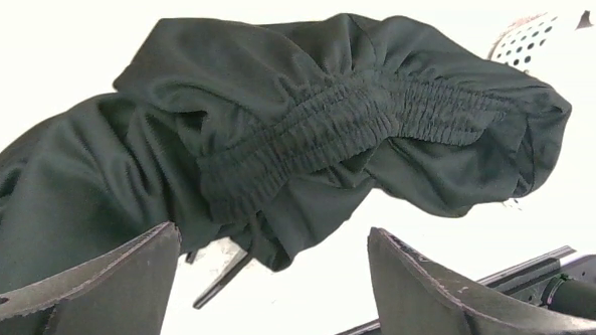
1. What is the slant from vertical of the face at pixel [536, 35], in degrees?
About 15 deg.
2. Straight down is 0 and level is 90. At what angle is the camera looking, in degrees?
About 26 deg.
